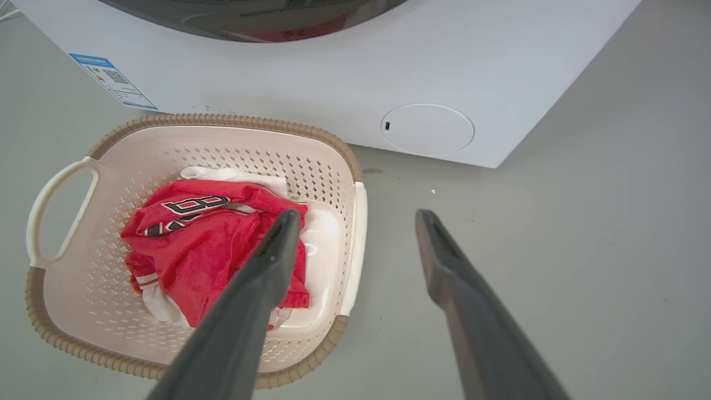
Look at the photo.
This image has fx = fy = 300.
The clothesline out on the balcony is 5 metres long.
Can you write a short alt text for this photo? A laundry basket holding clothes sits on the floor in front of a white appliance, with two dark gripper fingers in view.
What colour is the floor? Grey
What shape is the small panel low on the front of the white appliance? The panel is round, looking like an oval from this angle.
What depth would a depth sensor at the camera report for pixel <327, 345>? Around 9 inches
Which sits in front relative to the camera, pixel <620, 286> or pixel <210, 49>? Pixel <210, 49>
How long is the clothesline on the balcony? The clothesline on the balcony is 5 metres long.
Can you measure the basket at pixel <91, 288> to pixel <210, 49>? Around 11 inches
From this vantage point, how far off is the basket at pixel <91, 288>? Around 12 inches
